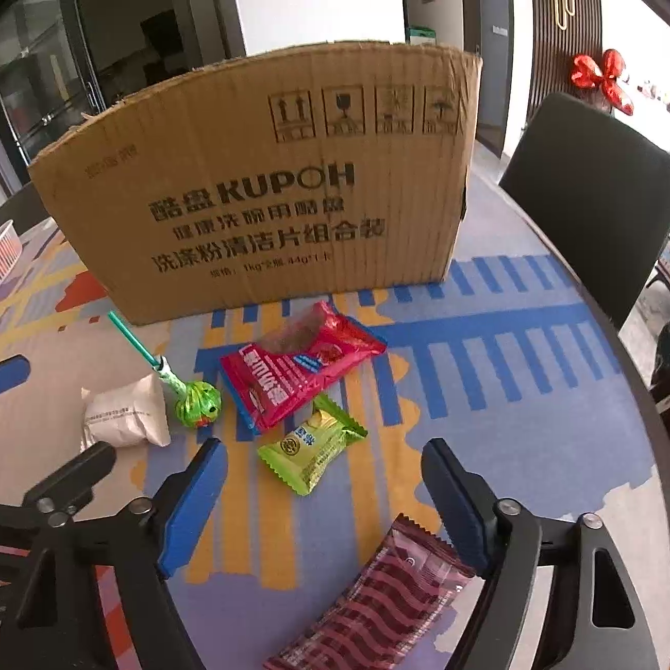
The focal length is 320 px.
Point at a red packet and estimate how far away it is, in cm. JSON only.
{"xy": [278, 373], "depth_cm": 15.7}
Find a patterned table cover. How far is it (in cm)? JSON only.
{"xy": [499, 361], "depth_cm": 16.4}
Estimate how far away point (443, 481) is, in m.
0.087
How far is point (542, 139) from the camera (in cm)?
41.8
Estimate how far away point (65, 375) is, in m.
0.196
